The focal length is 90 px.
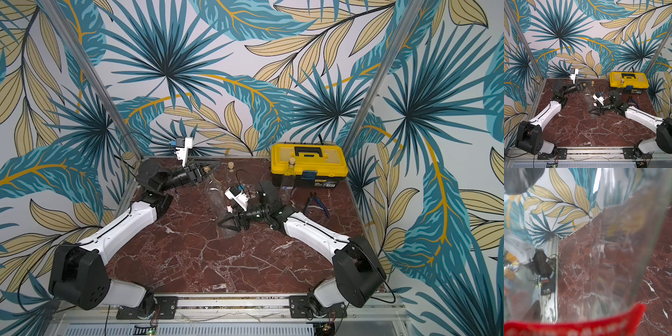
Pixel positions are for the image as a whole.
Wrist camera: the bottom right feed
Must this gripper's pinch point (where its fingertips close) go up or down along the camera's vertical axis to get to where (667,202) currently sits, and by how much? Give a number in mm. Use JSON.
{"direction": "up", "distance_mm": 228}

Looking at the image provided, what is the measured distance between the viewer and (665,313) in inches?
9.70

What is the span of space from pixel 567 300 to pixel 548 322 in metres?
0.311

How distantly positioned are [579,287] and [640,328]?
19.2cm

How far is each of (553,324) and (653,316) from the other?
259 millimetres

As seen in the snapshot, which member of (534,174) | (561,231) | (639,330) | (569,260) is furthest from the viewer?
(561,231)

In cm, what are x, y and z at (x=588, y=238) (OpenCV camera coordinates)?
(-0.3, -6.8, 51.3)

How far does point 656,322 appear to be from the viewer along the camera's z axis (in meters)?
0.242

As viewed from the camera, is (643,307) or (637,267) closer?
(643,307)

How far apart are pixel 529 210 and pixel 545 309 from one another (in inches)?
19.74

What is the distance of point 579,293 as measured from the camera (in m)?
0.345

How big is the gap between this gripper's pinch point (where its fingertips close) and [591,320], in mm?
32

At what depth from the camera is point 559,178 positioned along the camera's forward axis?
1.531ft

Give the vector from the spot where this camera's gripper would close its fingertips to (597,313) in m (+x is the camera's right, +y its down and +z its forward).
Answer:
(0.042, 0.108, 0.178)

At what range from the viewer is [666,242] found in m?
0.339

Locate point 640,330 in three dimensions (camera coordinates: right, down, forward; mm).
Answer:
(112, 163, 240)

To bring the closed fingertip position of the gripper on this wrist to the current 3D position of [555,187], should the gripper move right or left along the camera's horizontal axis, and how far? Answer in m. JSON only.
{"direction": "left", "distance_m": 0.156}

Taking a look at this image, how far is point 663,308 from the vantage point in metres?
0.252

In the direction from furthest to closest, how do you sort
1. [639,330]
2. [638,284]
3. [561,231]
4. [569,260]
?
[561,231]
[569,260]
[638,284]
[639,330]

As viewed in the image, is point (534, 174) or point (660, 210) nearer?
point (534, 174)

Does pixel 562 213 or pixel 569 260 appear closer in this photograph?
pixel 569 260

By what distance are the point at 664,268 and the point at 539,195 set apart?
60.1 centimetres

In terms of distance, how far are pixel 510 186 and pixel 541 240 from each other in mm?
553

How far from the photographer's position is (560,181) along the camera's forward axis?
1.561 feet

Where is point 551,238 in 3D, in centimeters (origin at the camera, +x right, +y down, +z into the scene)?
(-27.3, -9.3, 65.6)

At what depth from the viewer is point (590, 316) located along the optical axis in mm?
74

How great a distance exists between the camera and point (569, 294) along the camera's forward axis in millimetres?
356
